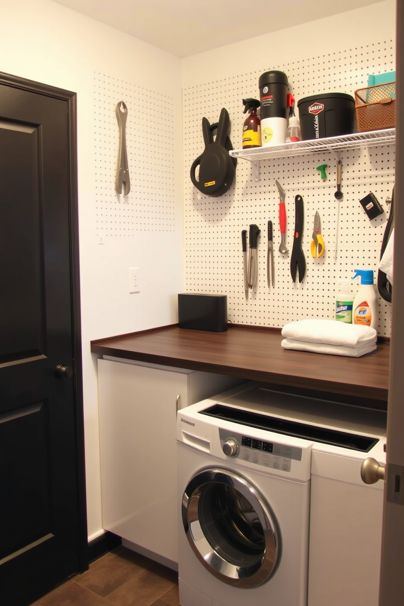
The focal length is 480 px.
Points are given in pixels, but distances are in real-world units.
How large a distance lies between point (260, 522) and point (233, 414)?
1.28ft

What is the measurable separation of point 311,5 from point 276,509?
1.98 metres

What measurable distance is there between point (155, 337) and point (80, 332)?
15.7 inches

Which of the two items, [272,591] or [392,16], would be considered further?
[392,16]

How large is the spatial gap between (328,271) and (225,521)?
3.84 feet

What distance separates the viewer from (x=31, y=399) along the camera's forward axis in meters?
1.91

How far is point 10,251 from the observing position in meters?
1.81

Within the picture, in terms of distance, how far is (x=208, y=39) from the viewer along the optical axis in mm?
2377

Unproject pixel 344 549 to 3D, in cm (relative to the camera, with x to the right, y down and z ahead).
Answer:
(42, 72, 140)

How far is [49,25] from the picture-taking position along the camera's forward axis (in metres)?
1.92

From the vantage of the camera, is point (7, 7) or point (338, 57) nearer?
point (7, 7)

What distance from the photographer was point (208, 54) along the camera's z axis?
2.52m

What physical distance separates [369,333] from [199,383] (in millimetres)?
700

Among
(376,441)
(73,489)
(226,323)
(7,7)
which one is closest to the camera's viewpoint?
(376,441)

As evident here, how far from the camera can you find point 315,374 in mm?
1610

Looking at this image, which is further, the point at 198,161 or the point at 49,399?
the point at 198,161

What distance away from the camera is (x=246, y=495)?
1554mm

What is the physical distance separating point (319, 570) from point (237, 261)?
4.93 feet

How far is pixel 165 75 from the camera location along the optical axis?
252 cm

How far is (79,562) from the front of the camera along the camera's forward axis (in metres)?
2.12

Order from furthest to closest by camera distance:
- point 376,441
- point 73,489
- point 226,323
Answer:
point 226,323
point 73,489
point 376,441

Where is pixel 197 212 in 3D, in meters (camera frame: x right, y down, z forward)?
(-0.02, -0.50, 2.65)

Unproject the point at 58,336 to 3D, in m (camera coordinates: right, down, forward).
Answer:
(-0.60, 0.14, 2.00)
